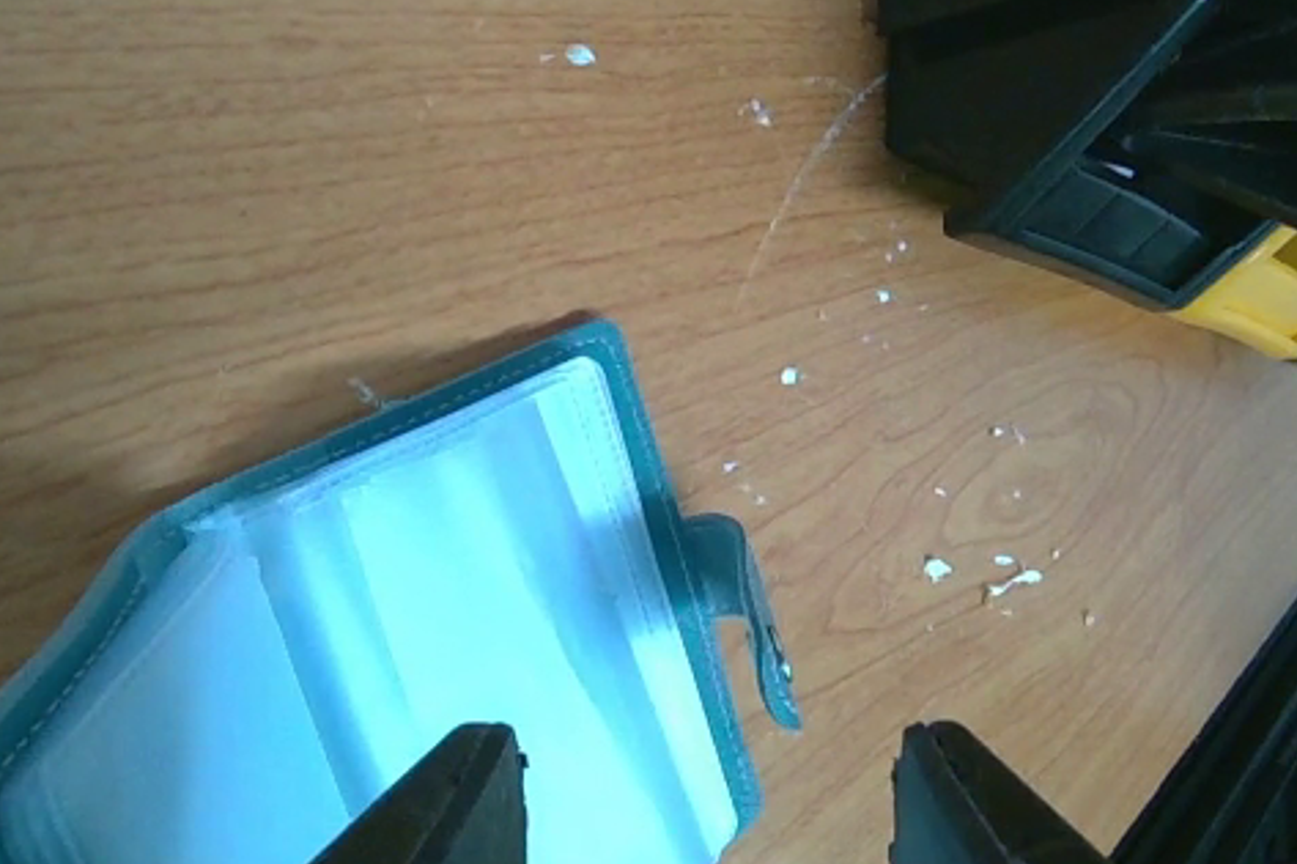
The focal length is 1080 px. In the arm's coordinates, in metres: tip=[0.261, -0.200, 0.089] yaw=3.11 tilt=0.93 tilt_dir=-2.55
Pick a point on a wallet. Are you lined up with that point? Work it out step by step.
Wallet: pixel (470, 558)
Spot straight below the gripper: (341, 686)
Error right in the image: about 0.019 m
Error up in the image: about 0.016 m
Image right, in the arm's axes = (cos(yaw), sin(yaw)) = (cos(3.11), sin(3.11)) = (-1.000, 0.032)
Image up, in the arm's axes = (-sin(yaw), cos(yaw)) = (-0.032, -1.000)
Move = error right * image right + error up * image up = 0.019 * (-1.000, 0.032) + 0.016 * (-0.032, -1.000) = (-0.020, -0.015) m
New position = tip + move = (0.261, -0.200) + (-0.020, -0.015) = (0.241, -0.215) m
Length of the move = sqrt((-0.020)^2 + (-0.015)^2) = 0.025 m
Lined up (within 0.02 m)? 0.025 >= 0.02, so no
